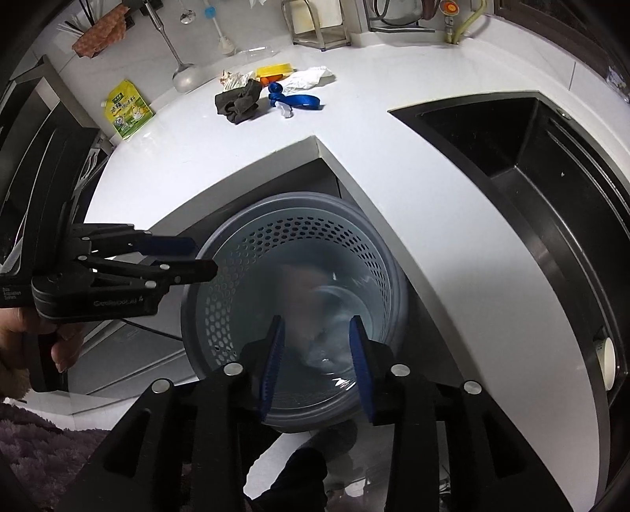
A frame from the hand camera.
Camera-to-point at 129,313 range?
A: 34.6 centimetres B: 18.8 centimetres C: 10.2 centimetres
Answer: C: 10.2 centimetres
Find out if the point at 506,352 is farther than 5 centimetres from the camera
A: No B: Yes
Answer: B: Yes
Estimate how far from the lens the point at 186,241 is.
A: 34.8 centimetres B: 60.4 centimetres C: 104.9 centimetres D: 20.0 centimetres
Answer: D: 20.0 centimetres
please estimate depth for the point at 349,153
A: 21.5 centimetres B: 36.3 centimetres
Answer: A: 21.5 centimetres
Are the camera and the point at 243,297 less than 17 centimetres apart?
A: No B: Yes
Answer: A: No
